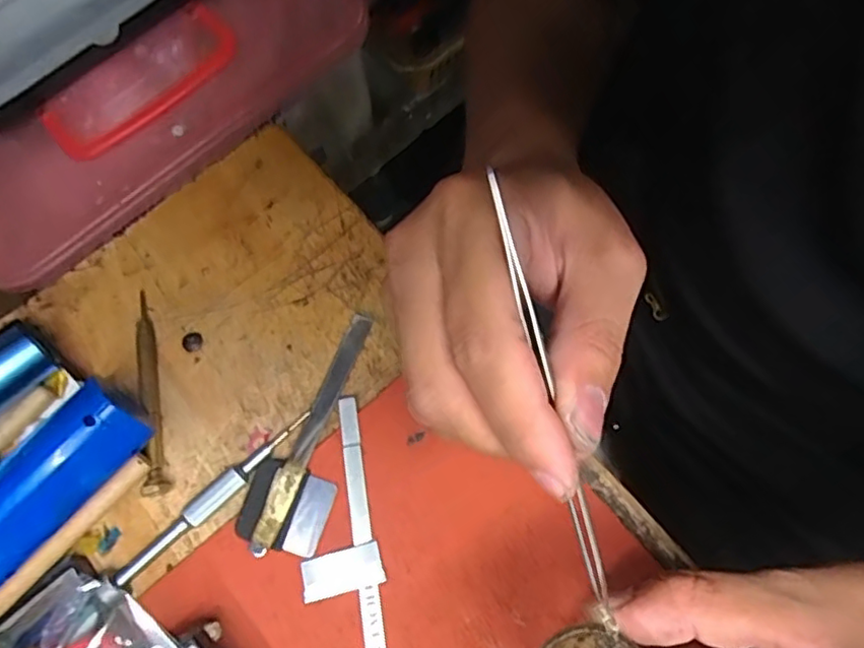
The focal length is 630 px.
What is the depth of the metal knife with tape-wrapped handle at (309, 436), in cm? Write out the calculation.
Opposite edges: (360, 315), (254, 556)
True size across the line of sight ≈ 13.1 cm
Apparent size = √((360 − 254)² + (556 − 315)²) = 263 px
Distance = focal length × true size ÷ apparent size = 630 × 13.1 ÷ 263 = 31.4 cm
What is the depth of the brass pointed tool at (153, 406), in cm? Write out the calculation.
Opposite edges: (143, 289), (153, 495)
True size across the line of sight ≈ 10.6 cm
Apparent size = √((153 − 143)² + (495 − 289)²) = 206 px
Distance = focal length × true size ÷ apparent size = 630 × 10.6 ÷ 206 = 32.4 cm
